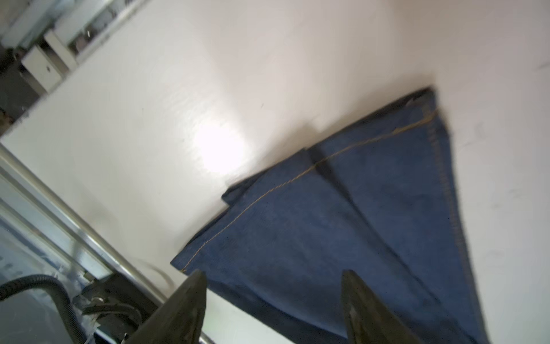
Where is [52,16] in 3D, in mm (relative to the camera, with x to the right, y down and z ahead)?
(-155, -101, 133)

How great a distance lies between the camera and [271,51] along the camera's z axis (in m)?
0.118

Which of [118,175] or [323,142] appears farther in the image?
[118,175]

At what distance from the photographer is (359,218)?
0.527ft

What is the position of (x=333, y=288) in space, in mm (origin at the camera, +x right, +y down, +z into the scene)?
(60, 111, 195)

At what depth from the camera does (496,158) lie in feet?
0.446

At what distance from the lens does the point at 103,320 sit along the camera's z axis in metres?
0.214

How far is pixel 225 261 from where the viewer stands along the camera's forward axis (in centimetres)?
18.3

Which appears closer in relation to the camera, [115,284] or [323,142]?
[323,142]

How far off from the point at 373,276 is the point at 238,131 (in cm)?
17.9

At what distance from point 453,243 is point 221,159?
208mm

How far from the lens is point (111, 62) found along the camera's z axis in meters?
0.125

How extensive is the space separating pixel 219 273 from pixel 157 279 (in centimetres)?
7.4

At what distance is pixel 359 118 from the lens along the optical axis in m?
0.130

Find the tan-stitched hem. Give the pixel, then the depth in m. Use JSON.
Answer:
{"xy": [314, 167], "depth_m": 0.143}

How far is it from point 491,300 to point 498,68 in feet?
0.691

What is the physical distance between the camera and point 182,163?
5.91 inches

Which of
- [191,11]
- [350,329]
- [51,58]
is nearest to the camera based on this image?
[350,329]
